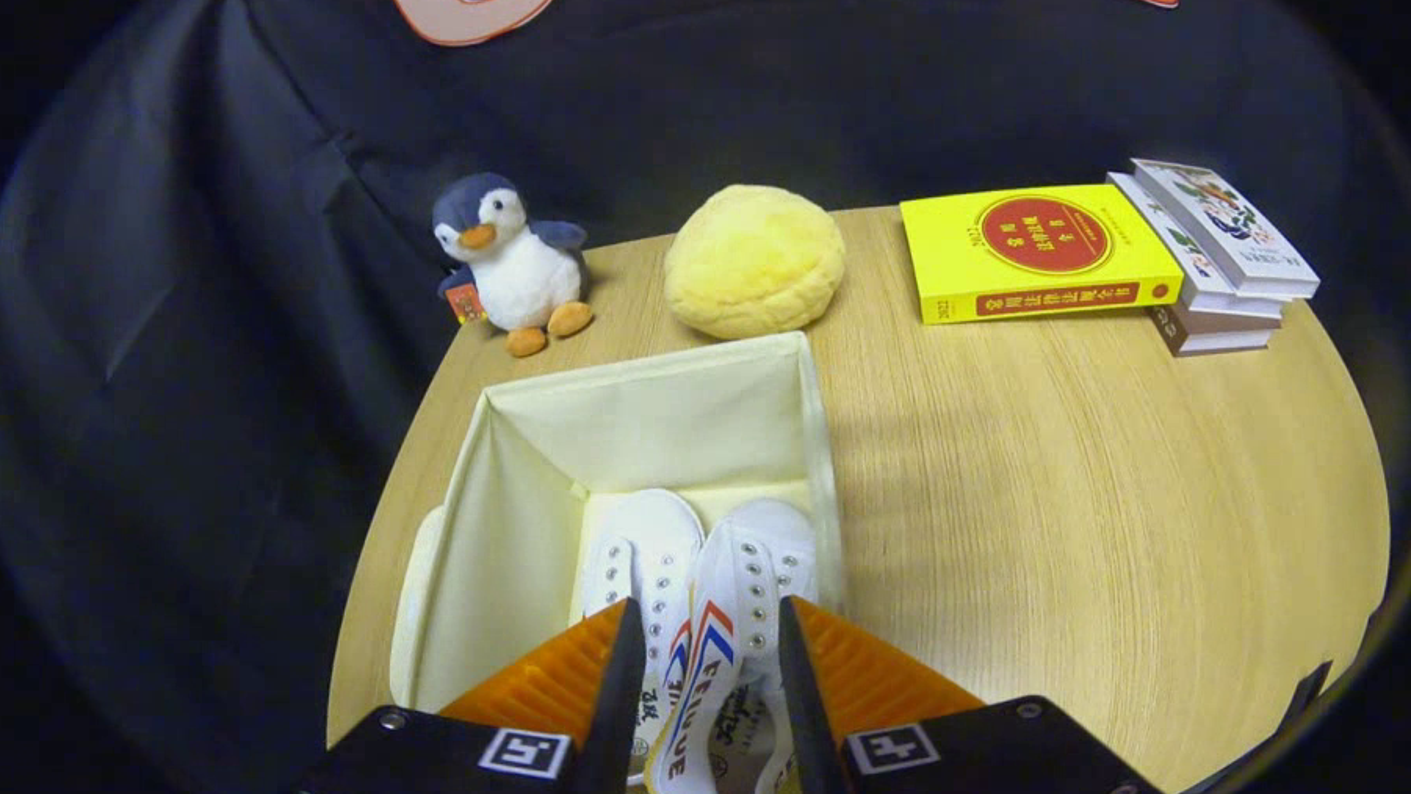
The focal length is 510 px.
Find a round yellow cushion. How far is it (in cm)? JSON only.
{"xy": [757, 249], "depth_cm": 40.0}
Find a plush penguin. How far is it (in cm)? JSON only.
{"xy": [512, 249], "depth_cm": 49.0}
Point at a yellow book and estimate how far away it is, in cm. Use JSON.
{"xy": [1042, 249], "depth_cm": 38.5}
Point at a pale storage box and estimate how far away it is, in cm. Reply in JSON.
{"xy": [694, 422], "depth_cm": 29.8}
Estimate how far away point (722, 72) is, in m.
0.518
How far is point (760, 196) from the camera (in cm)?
42.7
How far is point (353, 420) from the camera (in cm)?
82.2
